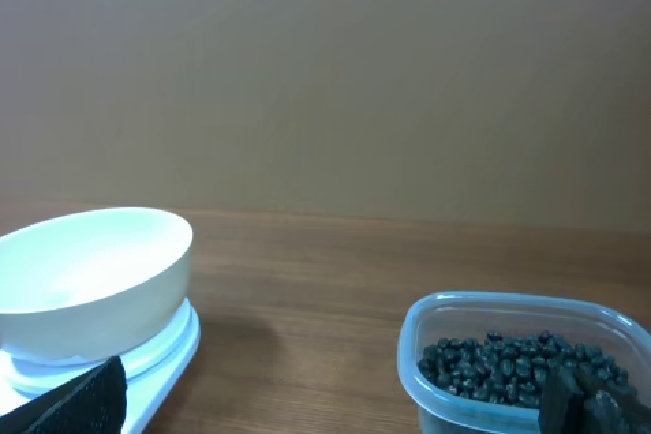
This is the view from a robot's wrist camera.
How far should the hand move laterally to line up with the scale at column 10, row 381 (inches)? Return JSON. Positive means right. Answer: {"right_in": -9.6}
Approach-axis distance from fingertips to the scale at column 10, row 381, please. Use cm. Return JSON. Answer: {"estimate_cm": 17.2}
